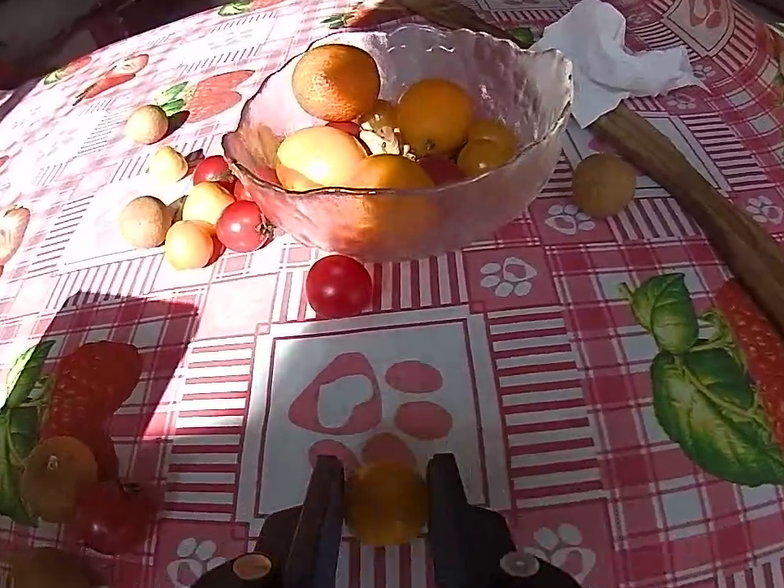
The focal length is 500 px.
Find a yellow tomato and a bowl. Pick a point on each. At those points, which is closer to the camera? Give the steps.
Yellow tomato: at (385, 504), depth ≈ 11.5 cm
Bowl: at (479, 221), depth ≈ 14.9 cm
Compare the depths: 11.5 < 14.9
Answer: yellow tomato
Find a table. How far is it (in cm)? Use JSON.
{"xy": [556, 360], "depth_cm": 14.3}
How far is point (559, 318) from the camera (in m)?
0.151
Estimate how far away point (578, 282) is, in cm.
15.8
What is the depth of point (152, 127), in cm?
25.5
